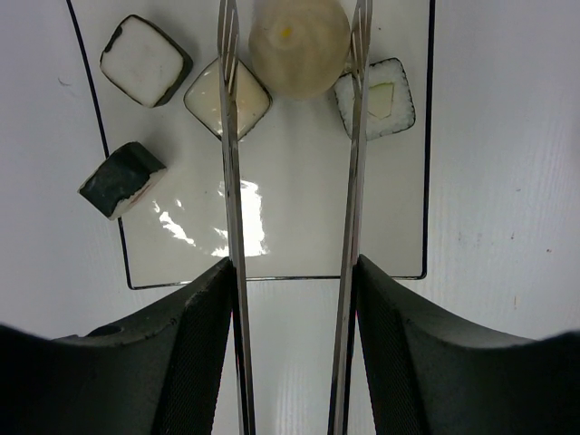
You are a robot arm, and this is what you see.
Q1. Verify: the spot at pixel (404, 352) has smaller depth from the camera than the spot at pixel (49, 125). True or false?
A1. True.

Q2. Any idea how far the spot at pixel (519, 21) is from the spot at pixel (404, 352)?
A2. The distance separating the spot at pixel (519, 21) and the spot at pixel (404, 352) is roughly 23.5 cm.

Q3. I'm checking: the spot at pixel (274, 100) further than 30 cm from the camera? True or false?
A3. False.

Q4. Measure the straight-line distance from the spot at pixel (49, 125) to the spot at pixel (59, 297).
A4. distance from the spot at pixel (49, 125) to the spot at pixel (59, 297) is roughly 14.1 cm

Q5. Is it the case that the spot at pixel (59, 297) lies farther from the camera than the spot at pixel (437, 135)? True or false?
A5. True.

Q6. What's the length of the vector from the spot at pixel (242, 275) to the spot at pixel (274, 100)?
A6. The segment joining the spot at pixel (242, 275) and the spot at pixel (274, 100) has a length of 13.0 cm.

Q7. Camera-to-spot at pixel (519, 21) range?
A7. Along the camera's viewing axis, the spot at pixel (519, 21) is 21.6 cm out.

Q8. Tell me the distance from the camera to the spot at pixel (242, 275).
A8. The distance between the lens and the spot at pixel (242, 275) is 27.0 cm.

